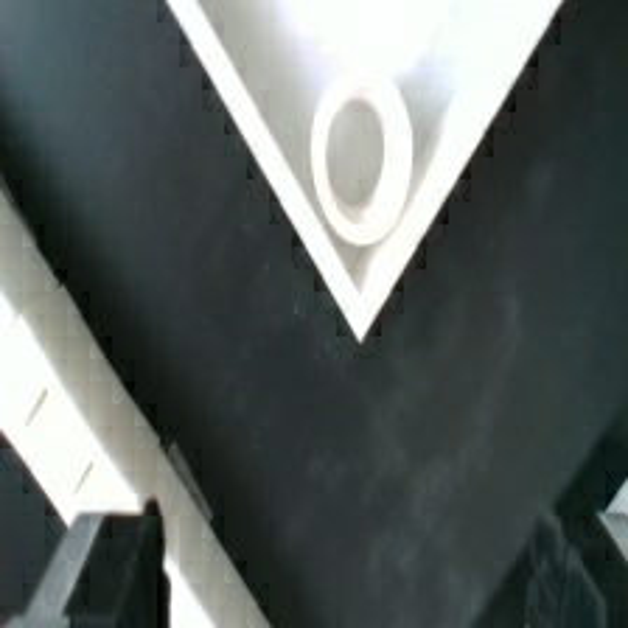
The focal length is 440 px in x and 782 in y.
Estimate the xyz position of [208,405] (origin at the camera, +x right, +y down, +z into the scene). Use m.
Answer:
(-0.044, 0.022, 0.179)

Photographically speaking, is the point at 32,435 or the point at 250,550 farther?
the point at 250,550

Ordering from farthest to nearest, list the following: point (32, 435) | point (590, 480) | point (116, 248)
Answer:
point (590, 480) > point (116, 248) > point (32, 435)

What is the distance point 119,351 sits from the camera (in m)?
0.173

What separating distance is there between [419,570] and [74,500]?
0.138 meters

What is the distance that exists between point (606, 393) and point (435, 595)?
0.293 feet

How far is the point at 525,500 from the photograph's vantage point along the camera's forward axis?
196 mm

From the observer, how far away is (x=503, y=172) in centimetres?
17.7

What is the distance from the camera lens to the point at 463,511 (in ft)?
0.637

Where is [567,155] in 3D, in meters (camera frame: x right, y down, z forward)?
(0.100, -0.035, 0.179)

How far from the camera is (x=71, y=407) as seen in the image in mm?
145

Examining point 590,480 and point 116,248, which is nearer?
point 116,248

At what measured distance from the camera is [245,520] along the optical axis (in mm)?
186

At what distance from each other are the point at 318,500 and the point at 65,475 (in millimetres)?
94

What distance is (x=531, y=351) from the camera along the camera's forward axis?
0.616 feet

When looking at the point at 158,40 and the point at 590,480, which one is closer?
the point at 158,40

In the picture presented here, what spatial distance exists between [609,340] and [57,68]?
0.746ft

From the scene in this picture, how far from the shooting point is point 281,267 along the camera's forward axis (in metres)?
0.174

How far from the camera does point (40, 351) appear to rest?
0.467 ft

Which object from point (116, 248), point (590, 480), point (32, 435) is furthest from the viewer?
point (590, 480)

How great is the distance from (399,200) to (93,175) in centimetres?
11.2

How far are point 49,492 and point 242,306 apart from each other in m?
0.074

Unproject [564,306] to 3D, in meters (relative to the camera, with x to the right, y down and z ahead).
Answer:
(0.103, 0.000, 0.187)
